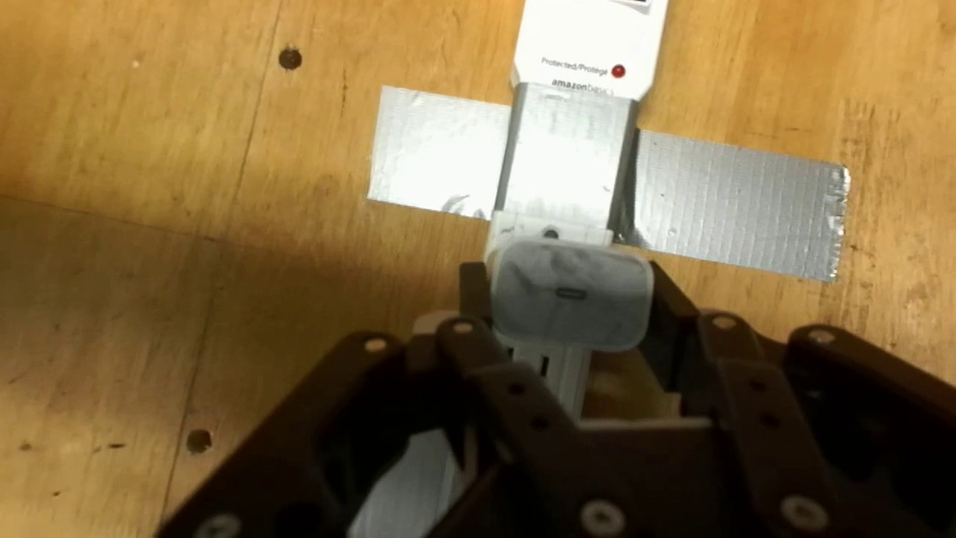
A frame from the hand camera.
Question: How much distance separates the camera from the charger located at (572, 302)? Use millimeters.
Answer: In camera coordinates, the charger located at (572, 302) has a depth of 153 millimeters.

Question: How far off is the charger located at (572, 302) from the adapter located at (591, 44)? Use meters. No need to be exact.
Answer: The direct distance between the adapter located at (591, 44) and the charger located at (572, 302) works out to 0.10 meters.

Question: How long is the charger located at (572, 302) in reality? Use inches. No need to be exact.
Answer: At full length, the charger located at (572, 302) measures close to 2 inches.

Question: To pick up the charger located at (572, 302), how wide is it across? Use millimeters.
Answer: The width of the charger located at (572, 302) is 29 millimeters.

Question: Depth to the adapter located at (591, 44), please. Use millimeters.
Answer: Looking through the camera, the adapter located at (591, 44) is about 198 millimeters away.

